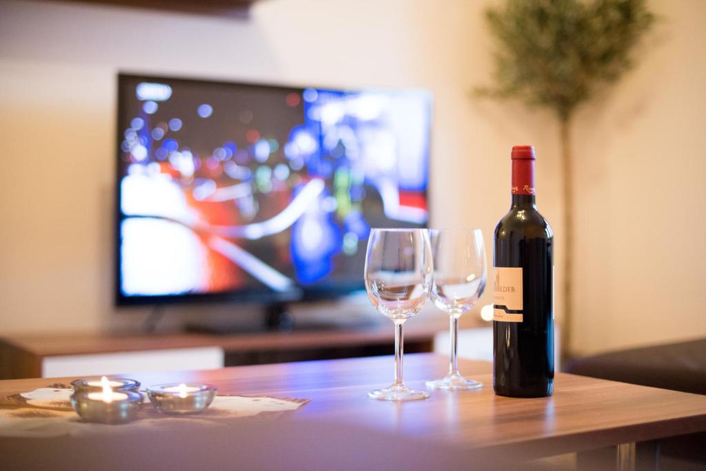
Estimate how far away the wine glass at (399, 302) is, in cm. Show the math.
Edges: (398, 228), (398, 401)
Physical size ≈ 23.3 cm
Apparent size = 401 - 228 = 173 px
Focal length ≈ 830 px
Distance = focal length × physical size / apparent size = 830 × 23.3 / 173 = 111.8 cm
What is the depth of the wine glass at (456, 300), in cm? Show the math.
Edges: (459, 229), (454, 390)
Physical size ≈ 23.5 cm
Apparent size = √((459 - 454)² + (390 - 229)²) = 161 px
Distance = focal length × physical size / apparent size = 830 × 23.5 / 161 = 121.1 cm
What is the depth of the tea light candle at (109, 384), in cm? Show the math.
Edges: (70, 383), (140, 383)
Physical size ≈ 8.2 cm
Apparent size = 140 - 70 = 70 px
Distance = focal length × physical size / apparent size = 830 × 8.2 / 70 = 97.2 cm
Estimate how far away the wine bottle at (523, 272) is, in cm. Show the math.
Edges: (523, 145), (523, 397)
Physical size ≈ 34.3 cm
Apparent size = 397 - 145 = 252 px
Distance = focal length × physical size / apparent size = 830 × 34.3 / 252 = 113.0 cm
